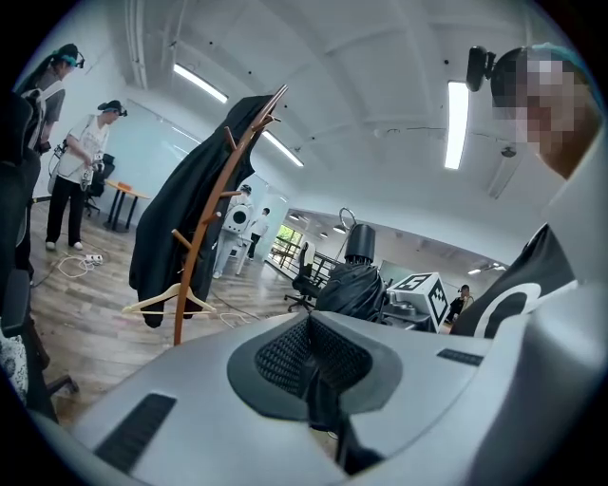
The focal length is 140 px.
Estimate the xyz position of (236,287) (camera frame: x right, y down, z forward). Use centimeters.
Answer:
(-118.2, 77.0, 226.8)

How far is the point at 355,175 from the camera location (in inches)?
141.55

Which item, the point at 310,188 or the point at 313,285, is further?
the point at 310,188

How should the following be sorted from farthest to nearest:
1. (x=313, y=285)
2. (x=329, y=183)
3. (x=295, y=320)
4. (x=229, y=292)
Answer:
(x=329, y=183) → (x=313, y=285) → (x=229, y=292) → (x=295, y=320)

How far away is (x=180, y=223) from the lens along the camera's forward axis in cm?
42.1

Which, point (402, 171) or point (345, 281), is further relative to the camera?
point (402, 171)

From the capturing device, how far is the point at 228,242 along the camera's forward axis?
2182 millimetres

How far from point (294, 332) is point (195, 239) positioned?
52.7 cm

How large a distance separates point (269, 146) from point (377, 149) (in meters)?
2.811

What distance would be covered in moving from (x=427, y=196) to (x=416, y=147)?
1043mm

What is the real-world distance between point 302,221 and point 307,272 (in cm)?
278.8

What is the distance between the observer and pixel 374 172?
3253mm

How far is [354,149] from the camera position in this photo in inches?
113.27

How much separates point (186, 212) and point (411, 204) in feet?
11.784

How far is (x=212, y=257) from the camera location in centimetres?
53.8

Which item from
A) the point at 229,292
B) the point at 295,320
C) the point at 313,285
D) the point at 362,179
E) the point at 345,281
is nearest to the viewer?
the point at 295,320

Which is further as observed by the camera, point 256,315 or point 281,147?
point 281,147

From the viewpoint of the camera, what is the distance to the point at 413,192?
8.653 ft

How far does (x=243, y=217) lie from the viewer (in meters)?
2.118

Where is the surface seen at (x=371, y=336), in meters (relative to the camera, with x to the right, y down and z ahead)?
(0.036, 0.050, 0.064)

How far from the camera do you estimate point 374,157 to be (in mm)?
2803

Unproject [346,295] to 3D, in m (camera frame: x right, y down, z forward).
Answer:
(0.046, 0.059, 0.150)

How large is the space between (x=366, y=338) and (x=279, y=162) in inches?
189.45
